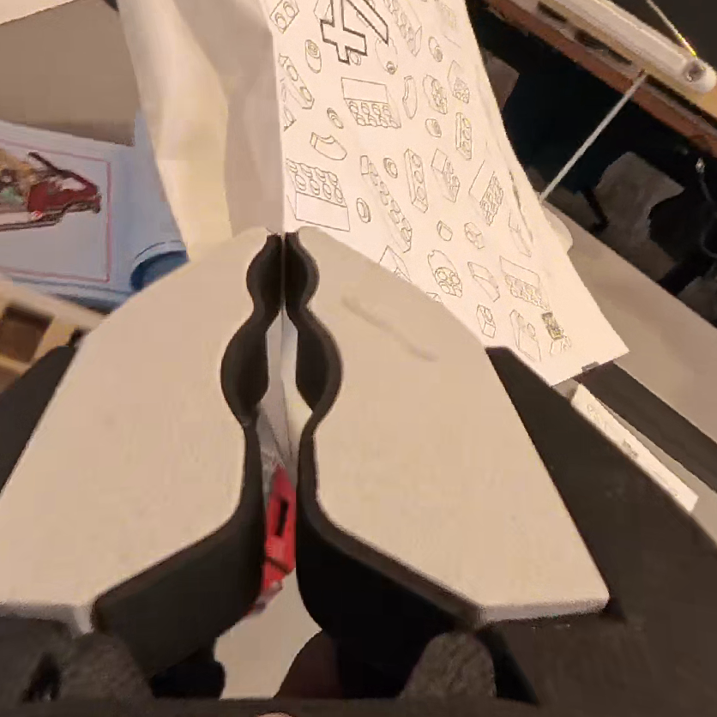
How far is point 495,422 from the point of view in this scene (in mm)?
87

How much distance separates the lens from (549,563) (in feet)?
0.238

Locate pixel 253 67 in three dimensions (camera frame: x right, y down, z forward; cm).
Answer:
(-2.2, -6.0, 13.2)

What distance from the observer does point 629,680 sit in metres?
0.065

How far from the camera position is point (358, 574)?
72mm

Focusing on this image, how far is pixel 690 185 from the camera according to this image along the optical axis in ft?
5.194

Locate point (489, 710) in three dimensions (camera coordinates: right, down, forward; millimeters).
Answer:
(9, 26, 57)

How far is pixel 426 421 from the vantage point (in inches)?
3.42

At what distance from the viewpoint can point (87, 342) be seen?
0.093 meters

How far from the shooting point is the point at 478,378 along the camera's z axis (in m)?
0.093

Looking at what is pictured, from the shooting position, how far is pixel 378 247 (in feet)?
0.534
